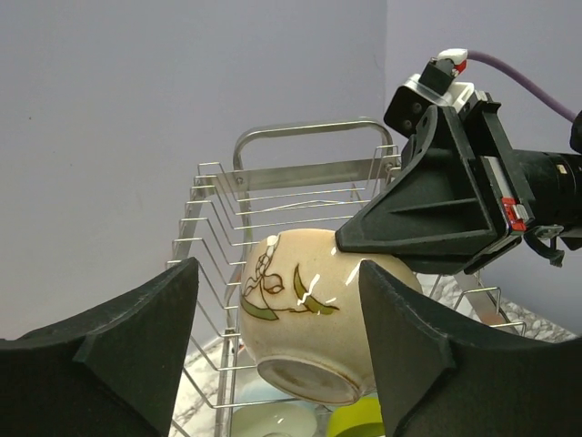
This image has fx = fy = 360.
Give the depth of the rack at (305, 173) relative to the camera.
(a) 81.7cm
(b) 46.7cm
(c) 142.8cm
(d) 249.6cm
(b)
For this image, determine the depth of the cream bowl at (300, 319).
(a) 18.1cm
(b) 9.3cm
(c) 35.1cm
(a)
which is deeper the surface at (345, 354) or the surface at (206, 346)
(a) the surface at (345, 354)
(b) the surface at (206, 346)
(b)
Could you work out the distance between the cream bowl at (300, 319) and the surface at (347, 413)?
(a) 19.6cm
(b) 33.1cm
(c) 11.6cm
(b)
Estimate the true distance between the surface at (515, 310) and the rack at (305, 173).
(a) 33.4cm
(b) 52.9cm
(b)
distance from camera to the surface at (384, 314)?
(a) 22.3cm
(b) 97.2cm
(c) 46.6cm
(d) 10.7cm
(d)
Camera-to-surface at (45, 299) range?
(a) 46.3cm
(b) 78.4cm
(a)
What's the distance from my viewpoint to the surface at (519, 22)?
(a) 32.7cm
(b) 53.2cm
(b)
